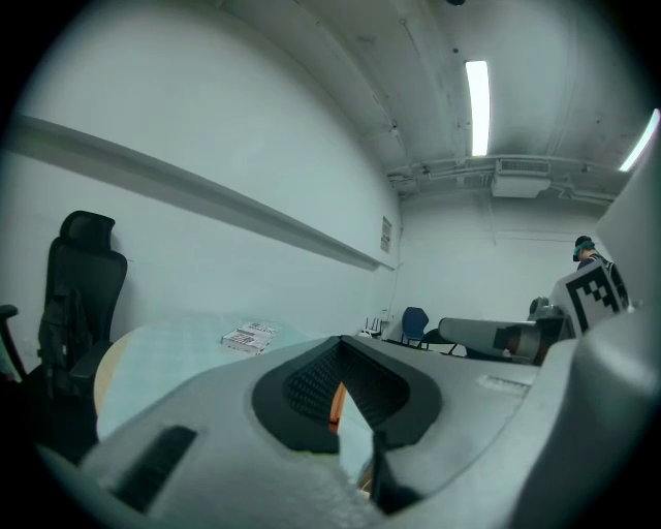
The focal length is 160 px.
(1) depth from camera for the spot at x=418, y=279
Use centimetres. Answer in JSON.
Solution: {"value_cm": 261.1}
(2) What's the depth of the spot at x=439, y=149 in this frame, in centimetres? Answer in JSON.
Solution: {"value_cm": 172.0}
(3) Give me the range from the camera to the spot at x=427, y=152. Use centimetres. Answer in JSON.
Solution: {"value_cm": 185.0}
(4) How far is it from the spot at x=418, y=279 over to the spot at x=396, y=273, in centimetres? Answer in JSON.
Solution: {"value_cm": 44.7}
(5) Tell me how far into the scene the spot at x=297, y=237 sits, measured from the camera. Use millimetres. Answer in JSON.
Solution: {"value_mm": 1329}
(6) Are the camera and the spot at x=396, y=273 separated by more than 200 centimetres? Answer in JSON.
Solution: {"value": true}
